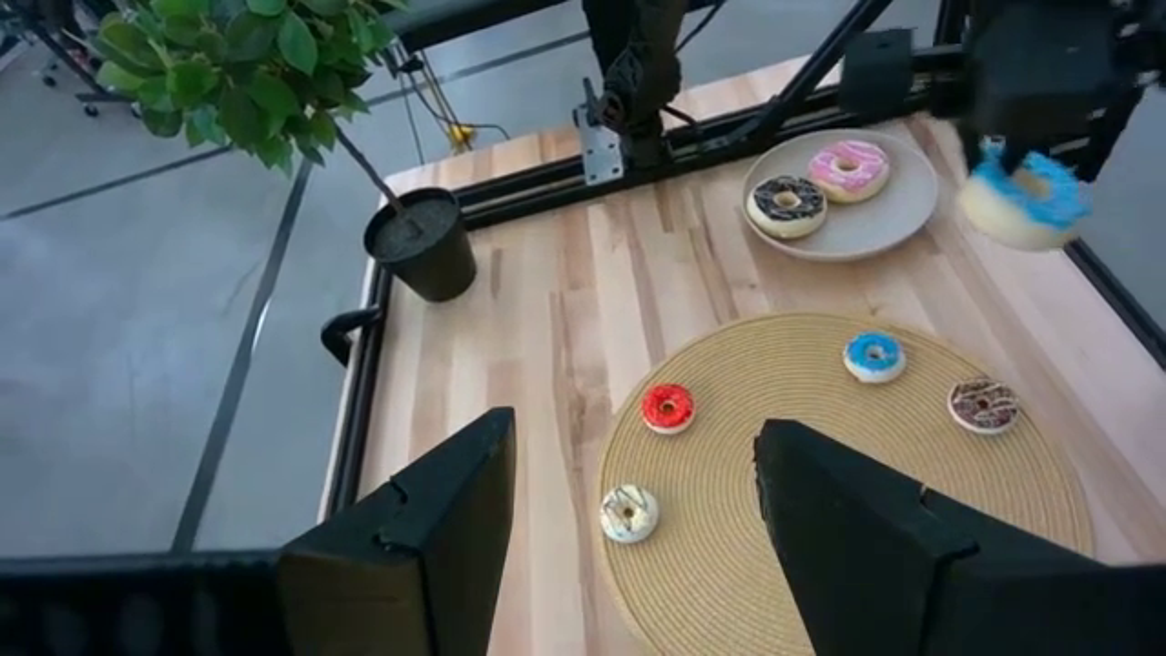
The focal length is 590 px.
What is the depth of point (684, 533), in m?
0.491
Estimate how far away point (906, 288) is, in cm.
57.4
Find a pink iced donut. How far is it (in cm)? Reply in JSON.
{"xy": [851, 163], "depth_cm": 64.3}
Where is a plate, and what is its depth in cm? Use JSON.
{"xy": [868, 226], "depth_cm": 61.9}
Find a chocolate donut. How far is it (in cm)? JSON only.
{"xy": [787, 199], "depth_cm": 63.7}
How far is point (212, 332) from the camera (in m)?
2.245
